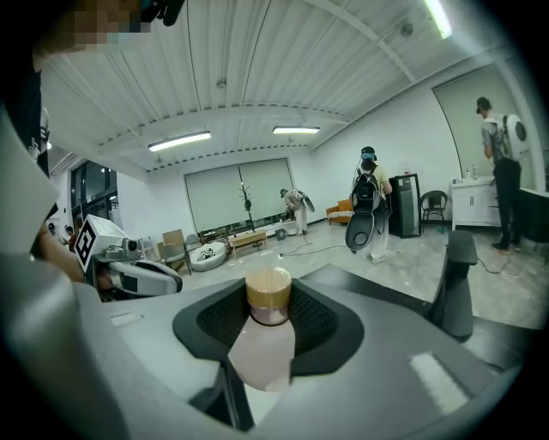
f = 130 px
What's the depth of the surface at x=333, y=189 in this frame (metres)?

4.053 m

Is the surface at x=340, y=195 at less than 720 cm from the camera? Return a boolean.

true

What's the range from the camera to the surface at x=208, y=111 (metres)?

1.676 m

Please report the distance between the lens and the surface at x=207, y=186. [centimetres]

366.4 cm

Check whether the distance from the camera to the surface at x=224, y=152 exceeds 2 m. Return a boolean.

true

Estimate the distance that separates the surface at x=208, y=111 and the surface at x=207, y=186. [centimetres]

236.0 cm

